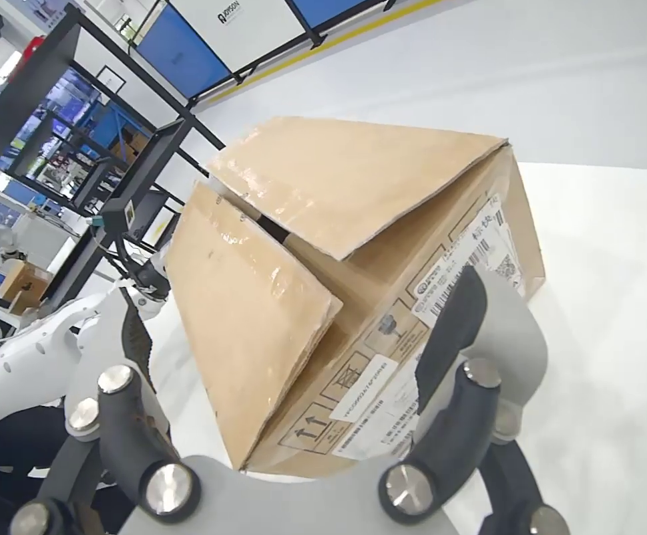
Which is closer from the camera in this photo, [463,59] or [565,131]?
[565,131]

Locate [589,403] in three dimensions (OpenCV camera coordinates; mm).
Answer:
(185, 96, 233)

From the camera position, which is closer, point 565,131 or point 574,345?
point 574,345

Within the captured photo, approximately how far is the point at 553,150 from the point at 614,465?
111.3cm

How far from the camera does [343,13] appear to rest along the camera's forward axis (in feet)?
7.911

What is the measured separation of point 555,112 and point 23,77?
1.531m

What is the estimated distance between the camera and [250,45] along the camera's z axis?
304.9 cm

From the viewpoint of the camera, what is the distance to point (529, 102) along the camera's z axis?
1185 mm

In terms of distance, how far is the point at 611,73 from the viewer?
103.5cm

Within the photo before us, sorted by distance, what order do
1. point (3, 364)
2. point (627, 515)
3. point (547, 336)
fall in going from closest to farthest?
point (627, 515) → point (547, 336) → point (3, 364)

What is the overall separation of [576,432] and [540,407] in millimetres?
26

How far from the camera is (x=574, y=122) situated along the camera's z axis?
3.422 feet

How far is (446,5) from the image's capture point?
6.011 feet

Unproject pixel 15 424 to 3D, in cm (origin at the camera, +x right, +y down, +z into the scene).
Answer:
(-68.4, 35.2, 65.6)

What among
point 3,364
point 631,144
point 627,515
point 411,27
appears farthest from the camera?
point 411,27

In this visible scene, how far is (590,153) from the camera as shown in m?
0.968

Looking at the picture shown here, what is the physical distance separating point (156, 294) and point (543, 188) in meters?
0.503

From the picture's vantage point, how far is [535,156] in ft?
3.522

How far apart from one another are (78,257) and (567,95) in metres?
1.682

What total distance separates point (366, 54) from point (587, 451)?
2.458 m

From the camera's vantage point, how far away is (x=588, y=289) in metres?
0.263

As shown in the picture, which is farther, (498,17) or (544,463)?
(498,17)

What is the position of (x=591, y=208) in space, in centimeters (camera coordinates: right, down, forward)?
(23.3, -4.9, 28.7)
